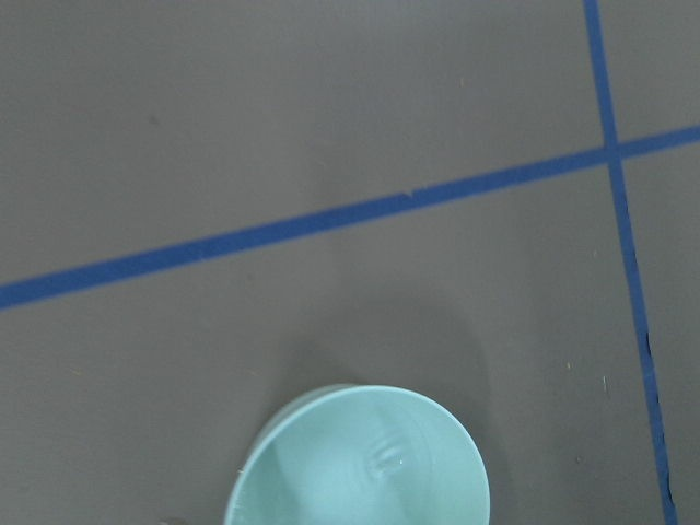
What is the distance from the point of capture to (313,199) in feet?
0.96

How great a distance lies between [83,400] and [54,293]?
5.8cm

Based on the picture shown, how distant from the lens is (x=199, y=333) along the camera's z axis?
0.28 m

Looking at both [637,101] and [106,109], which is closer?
[106,109]

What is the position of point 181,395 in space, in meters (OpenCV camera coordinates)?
(-0.091, 0.071, 0.274)

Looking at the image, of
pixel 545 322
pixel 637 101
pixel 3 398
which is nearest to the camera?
pixel 3 398

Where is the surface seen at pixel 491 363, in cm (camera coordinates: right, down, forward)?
(8.9, 6.2, 31.8)

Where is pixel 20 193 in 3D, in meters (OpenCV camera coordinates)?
(-0.169, -0.037, 0.259)

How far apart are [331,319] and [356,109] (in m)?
0.12

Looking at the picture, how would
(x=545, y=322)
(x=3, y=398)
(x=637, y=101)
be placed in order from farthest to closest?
(x=637, y=101) > (x=545, y=322) > (x=3, y=398)

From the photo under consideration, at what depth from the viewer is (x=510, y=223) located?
1.062ft

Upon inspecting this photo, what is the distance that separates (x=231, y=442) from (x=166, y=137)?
6.72 inches

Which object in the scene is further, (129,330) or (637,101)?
(637,101)

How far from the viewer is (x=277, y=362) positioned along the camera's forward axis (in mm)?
286

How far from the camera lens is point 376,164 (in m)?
0.30

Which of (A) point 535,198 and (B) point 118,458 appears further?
(A) point 535,198

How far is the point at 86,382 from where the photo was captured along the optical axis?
264 millimetres

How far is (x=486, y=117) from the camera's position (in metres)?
0.32

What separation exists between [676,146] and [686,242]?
0.07m

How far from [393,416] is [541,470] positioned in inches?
4.38

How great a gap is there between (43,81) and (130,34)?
51 mm

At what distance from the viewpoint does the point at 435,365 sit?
0.31 m

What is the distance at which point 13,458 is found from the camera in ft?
0.84
